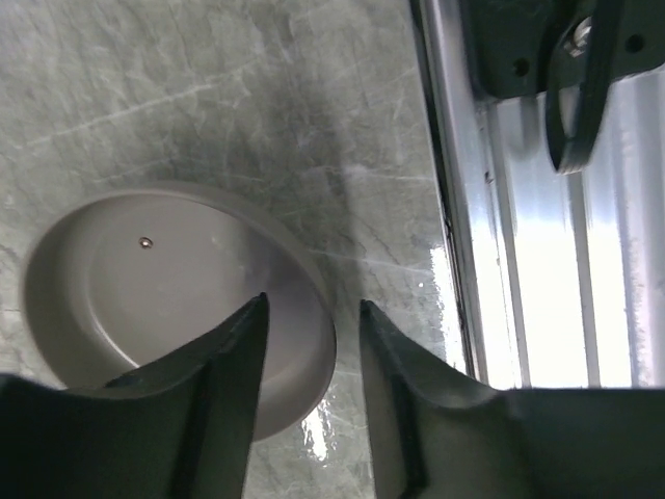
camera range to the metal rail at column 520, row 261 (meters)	0.168
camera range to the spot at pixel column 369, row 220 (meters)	0.167
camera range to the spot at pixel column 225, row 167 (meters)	0.166
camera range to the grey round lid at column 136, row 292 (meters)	0.165
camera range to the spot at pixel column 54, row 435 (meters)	0.039
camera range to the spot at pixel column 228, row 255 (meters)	0.159
